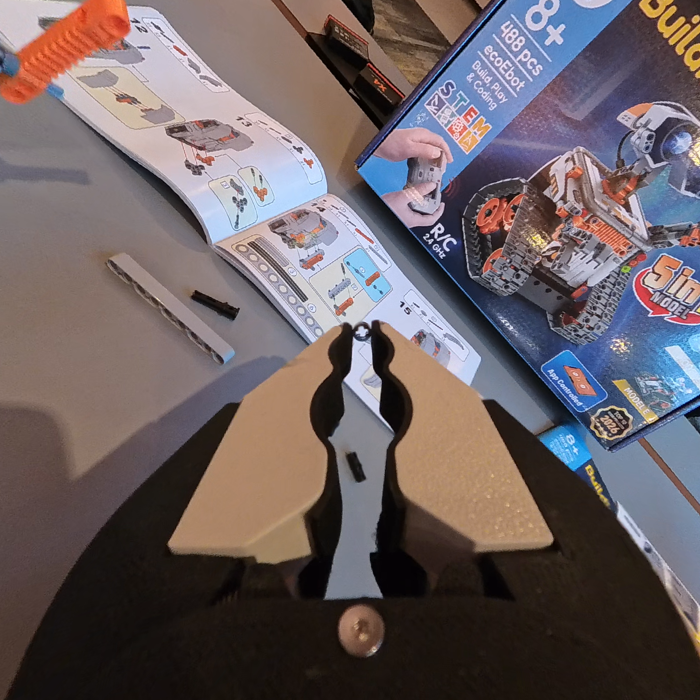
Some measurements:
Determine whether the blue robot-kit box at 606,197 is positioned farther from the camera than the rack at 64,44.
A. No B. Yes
B
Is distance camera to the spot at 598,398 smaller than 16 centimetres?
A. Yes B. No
B
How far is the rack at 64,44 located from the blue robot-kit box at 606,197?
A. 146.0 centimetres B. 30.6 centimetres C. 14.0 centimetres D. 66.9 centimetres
B
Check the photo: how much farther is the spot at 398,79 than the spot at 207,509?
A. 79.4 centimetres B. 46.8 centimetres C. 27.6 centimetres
B
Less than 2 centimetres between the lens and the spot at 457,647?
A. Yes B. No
B
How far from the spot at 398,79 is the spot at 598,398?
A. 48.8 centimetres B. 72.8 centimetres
A
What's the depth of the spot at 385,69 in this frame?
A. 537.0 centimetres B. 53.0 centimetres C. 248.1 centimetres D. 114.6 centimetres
B
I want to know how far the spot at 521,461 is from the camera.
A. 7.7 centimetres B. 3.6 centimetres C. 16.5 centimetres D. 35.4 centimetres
A
